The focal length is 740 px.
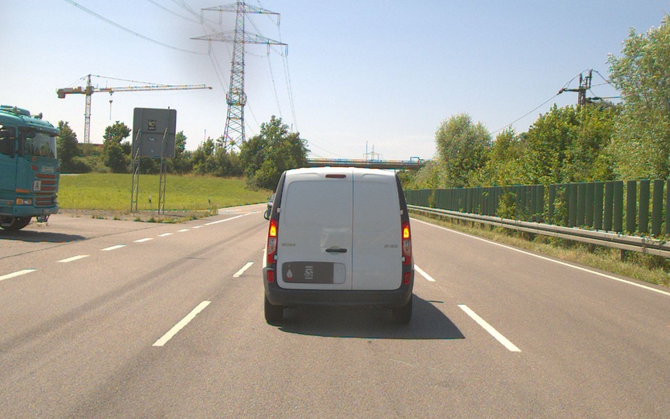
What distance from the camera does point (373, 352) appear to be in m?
7.31

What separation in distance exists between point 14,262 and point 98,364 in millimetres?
9873

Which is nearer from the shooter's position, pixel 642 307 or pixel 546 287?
pixel 642 307

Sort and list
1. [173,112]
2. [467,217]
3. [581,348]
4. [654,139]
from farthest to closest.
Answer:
[173,112], [467,217], [654,139], [581,348]

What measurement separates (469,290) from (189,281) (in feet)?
15.3

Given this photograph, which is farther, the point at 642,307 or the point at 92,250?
the point at 92,250

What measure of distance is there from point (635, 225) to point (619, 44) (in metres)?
7.69

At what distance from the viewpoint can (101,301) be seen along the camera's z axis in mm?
10293

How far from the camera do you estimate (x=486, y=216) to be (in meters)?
30.7

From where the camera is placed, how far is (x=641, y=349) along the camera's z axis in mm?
7426

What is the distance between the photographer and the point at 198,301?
10.3 meters

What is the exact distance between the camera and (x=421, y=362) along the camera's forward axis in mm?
6691

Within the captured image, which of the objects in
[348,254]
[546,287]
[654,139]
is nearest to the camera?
[348,254]

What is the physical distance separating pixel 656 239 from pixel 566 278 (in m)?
1.86

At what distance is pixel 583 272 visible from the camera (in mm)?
15073

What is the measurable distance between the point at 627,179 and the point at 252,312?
49.3 ft

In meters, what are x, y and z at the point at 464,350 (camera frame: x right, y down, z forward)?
(1.27, 1.32, 7.25)

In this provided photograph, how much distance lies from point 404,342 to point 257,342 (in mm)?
1540

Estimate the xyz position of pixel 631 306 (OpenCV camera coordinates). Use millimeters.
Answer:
(4168, 1303, 10351)

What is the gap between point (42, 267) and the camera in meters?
14.6

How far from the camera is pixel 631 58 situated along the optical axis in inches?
882

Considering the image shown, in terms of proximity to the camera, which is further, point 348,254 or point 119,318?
point 119,318

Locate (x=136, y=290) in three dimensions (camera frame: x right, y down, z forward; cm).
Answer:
(-300, 117, 1131)
